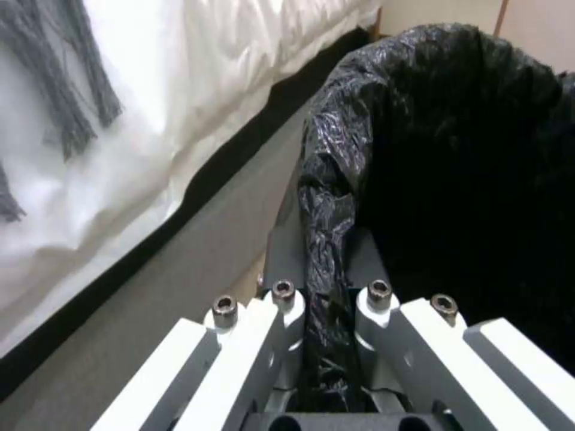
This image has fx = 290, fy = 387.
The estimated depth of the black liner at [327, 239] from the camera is 10.0 cm.
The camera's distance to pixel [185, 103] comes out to 35.0 cm.
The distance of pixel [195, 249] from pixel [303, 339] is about 47.2 cm.
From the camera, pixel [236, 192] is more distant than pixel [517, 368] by 52.8 cm.
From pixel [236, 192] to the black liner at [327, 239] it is 50.9 cm.
